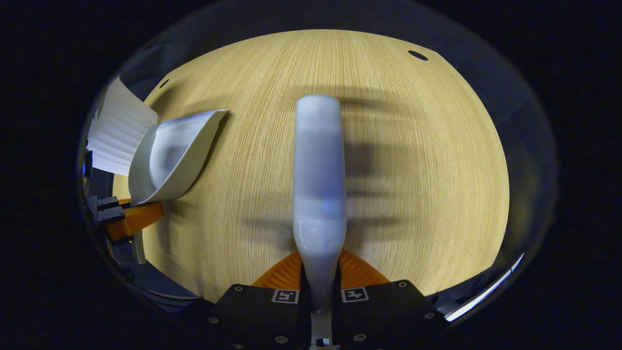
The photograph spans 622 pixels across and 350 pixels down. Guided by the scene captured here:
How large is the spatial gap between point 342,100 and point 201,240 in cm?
27.2

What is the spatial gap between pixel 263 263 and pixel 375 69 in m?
0.33

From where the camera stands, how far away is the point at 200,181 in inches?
6.85

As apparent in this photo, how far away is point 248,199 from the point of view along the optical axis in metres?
0.16

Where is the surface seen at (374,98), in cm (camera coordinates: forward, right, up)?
(16.8, 7.8, 10.8)

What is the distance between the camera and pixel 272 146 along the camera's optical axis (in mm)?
171

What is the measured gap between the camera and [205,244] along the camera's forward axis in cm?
15.7

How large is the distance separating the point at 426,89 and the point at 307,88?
0.600 feet

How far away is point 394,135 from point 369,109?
45mm

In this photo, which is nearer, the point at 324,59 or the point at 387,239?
the point at 387,239

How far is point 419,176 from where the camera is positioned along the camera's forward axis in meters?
0.14

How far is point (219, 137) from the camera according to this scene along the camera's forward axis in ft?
0.60

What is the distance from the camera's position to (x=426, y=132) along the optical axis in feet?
0.50

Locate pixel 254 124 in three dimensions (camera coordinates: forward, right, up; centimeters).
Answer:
(18.0, -7.0, 7.0)

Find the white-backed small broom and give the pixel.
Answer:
[318, 179]

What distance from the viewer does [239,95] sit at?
195mm
